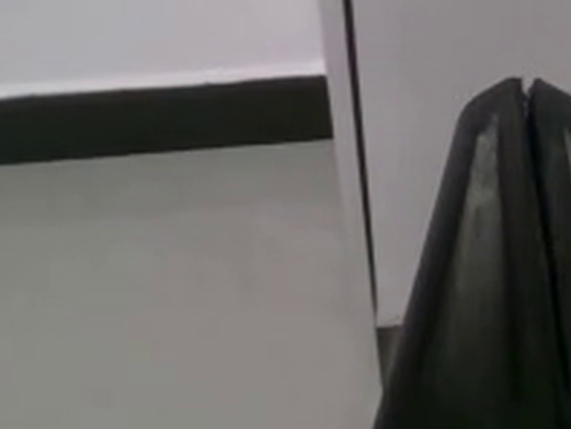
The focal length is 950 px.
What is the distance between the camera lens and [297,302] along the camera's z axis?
769mm

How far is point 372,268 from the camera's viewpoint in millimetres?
541

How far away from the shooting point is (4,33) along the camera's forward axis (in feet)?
2.520

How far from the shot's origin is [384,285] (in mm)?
559

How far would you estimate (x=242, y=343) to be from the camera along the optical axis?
29.77 inches

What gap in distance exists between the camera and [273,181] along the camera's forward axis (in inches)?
32.72

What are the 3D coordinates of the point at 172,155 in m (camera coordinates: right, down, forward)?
(-0.097, -0.053, 0.855)

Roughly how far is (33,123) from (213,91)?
0.152 metres

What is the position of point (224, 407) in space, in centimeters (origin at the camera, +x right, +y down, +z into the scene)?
(-4.3, 14.3, 73.1)

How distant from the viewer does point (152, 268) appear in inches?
31.45

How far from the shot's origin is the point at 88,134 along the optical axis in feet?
2.744

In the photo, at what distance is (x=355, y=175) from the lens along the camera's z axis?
1.552 feet

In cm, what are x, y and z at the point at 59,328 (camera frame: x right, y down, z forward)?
(-17.3, 8.8, 77.8)
